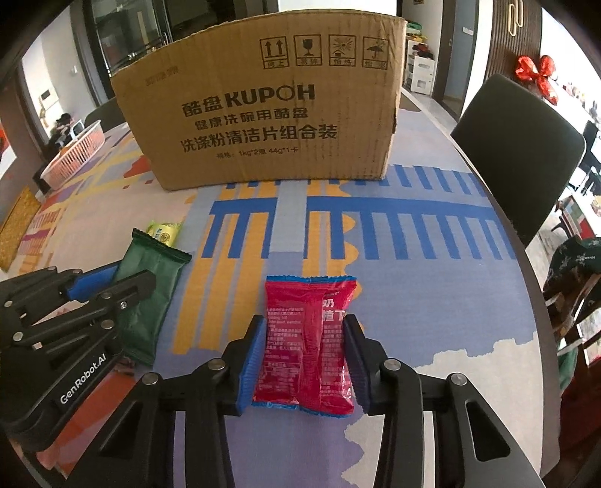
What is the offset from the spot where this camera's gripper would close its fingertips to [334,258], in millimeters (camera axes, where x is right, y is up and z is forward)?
(20, 37, 31)

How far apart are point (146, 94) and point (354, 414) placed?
26.6cm

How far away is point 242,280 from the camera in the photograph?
15.6cm

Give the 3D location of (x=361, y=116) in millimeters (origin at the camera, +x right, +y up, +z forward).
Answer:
(42, 104, 143)

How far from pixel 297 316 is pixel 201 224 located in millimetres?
126

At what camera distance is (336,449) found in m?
0.094

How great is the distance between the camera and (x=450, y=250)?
15.6 centimetres

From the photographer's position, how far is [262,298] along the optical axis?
147 mm

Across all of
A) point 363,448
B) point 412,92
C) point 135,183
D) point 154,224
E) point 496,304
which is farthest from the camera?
point 412,92

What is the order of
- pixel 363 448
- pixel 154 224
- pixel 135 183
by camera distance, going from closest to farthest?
pixel 363 448
pixel 154 224
pixel 135 183

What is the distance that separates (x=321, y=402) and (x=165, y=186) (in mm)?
245

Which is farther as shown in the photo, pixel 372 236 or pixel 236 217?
pixel 236 217

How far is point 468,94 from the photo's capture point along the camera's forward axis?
1464mm

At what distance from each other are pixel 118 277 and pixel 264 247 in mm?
112

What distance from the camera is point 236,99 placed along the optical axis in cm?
13.4

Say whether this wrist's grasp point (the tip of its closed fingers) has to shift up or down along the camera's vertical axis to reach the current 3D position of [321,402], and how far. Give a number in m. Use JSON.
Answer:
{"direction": "down", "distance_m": 0.035}

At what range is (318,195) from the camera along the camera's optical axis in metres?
0.195

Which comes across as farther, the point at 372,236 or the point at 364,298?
the point at 372,236

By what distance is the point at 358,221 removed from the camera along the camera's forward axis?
0.176 m

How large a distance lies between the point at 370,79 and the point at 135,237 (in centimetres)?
20.0

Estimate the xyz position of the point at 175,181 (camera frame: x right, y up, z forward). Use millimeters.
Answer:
(-134, 80, 206)

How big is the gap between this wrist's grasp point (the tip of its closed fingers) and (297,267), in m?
0.042

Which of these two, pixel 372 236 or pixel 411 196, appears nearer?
pixel 372 236

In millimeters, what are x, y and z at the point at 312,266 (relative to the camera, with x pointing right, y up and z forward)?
(6, -6, 158)

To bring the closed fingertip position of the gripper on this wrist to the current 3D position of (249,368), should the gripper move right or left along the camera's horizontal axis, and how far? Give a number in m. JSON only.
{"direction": "left", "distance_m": 0.021}

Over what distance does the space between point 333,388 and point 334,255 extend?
9.0 centimetres

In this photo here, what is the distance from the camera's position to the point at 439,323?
12.8 centimetres
